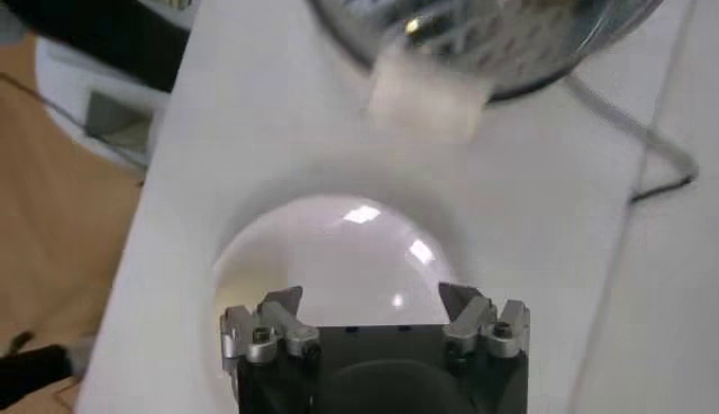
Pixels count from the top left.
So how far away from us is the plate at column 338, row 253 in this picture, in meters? 0.446 m
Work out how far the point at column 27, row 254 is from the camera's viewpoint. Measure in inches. 47.2 in
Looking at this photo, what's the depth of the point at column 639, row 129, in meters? 0.463 m
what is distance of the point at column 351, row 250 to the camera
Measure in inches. 17.6 in
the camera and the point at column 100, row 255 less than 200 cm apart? yes
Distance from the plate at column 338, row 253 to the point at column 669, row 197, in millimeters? 422 mm
